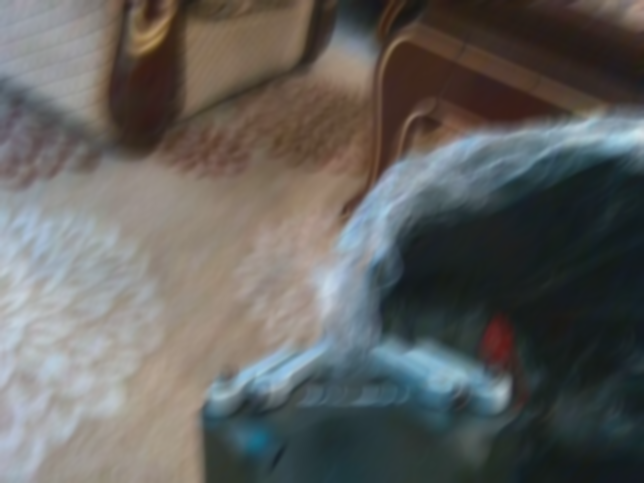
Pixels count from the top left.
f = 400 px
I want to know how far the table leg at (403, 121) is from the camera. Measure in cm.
70.2 cm
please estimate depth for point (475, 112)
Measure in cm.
64.0 cm
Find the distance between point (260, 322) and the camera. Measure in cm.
65.6 cm
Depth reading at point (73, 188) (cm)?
75.6 cm
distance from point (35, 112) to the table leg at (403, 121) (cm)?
81.8 cm
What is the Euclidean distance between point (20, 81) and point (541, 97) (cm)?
94.8 cm
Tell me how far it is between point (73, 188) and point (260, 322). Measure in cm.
45.7 cm
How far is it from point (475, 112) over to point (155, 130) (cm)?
65.2 cm
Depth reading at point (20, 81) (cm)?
77.4 cm
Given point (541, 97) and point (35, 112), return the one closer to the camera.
point (541, 97)
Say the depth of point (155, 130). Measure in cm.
85.8 cm
